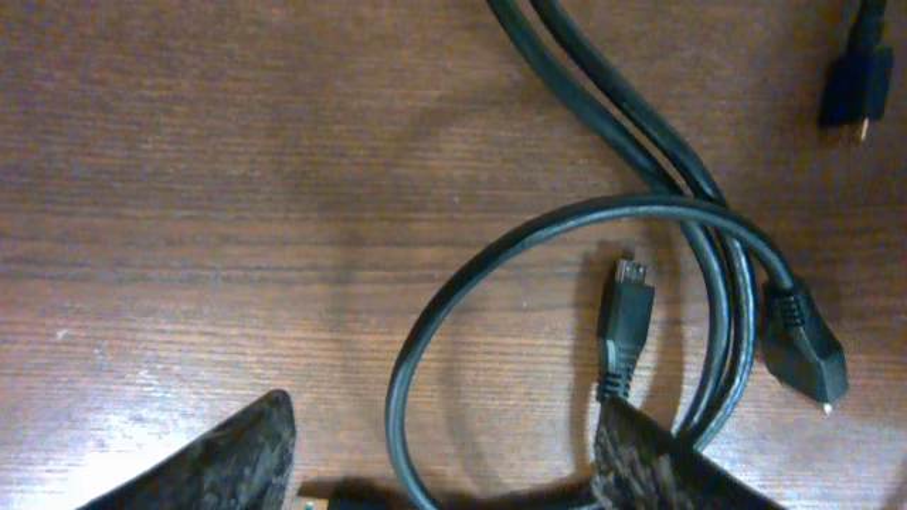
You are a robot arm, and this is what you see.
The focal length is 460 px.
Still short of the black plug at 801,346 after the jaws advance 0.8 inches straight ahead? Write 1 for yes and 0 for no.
1
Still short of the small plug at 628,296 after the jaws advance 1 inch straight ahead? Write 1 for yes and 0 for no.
1
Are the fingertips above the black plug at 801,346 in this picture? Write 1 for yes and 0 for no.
0
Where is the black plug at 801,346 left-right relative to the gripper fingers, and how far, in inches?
right: 4
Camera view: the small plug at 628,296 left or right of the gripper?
right
